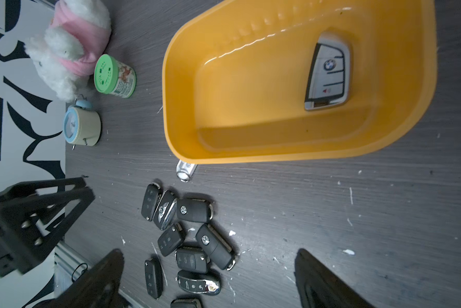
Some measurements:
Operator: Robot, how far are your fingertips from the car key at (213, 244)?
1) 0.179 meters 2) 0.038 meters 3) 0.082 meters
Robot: 1
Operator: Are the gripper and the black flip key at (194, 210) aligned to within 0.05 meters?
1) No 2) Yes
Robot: 1
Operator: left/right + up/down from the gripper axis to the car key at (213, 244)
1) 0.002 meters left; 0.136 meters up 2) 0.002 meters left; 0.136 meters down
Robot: 2
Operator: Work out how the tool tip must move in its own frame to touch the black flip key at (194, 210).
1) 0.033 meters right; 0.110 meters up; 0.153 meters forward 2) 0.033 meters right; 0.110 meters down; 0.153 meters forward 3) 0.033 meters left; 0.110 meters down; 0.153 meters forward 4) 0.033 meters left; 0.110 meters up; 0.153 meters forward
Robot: 3
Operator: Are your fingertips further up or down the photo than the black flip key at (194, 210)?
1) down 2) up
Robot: 1
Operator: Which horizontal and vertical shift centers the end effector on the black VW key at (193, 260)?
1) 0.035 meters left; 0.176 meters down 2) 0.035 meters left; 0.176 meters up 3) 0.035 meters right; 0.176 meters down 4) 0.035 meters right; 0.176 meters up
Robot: 1
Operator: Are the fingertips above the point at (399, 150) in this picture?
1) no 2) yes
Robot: 1
